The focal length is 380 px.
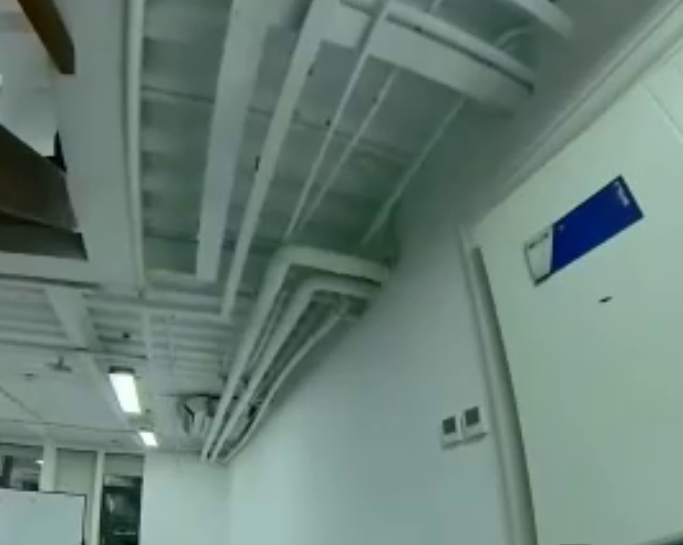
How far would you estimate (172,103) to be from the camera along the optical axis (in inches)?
51.06

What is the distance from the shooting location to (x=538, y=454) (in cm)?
70.5

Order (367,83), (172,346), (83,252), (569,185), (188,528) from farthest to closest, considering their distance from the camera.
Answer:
(188,528)
(172,346)
(83,252)
(367,83)
(569,185)

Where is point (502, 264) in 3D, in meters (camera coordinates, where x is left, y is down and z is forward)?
(-0.406, -0.030, 0.962)

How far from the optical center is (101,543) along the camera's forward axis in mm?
3348

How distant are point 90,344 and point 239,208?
1696mm

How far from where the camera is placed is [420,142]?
1.475m

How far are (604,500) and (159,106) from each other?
1672 millimetres

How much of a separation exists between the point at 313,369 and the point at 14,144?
1915mm

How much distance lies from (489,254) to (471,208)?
0.851ft

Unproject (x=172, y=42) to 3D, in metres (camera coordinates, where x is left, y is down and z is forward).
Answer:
(0.504, -0.741, 1.122)

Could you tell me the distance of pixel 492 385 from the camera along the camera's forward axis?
3.083ft

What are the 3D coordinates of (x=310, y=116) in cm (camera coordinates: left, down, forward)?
(10.5, -56.1, 139.6)

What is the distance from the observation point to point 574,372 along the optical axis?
698 millimetres

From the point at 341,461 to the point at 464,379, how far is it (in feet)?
3.135

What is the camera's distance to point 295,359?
221.8 centimetres

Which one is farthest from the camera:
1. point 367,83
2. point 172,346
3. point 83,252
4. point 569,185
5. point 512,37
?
point 172,346

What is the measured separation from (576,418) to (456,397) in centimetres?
45.0

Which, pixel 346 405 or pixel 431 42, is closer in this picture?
pixel 431 42

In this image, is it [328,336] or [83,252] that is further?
[328,336]

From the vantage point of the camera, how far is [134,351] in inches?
104.60

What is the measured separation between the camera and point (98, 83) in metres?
0.971

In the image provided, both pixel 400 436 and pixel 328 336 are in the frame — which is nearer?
pixel 400 436
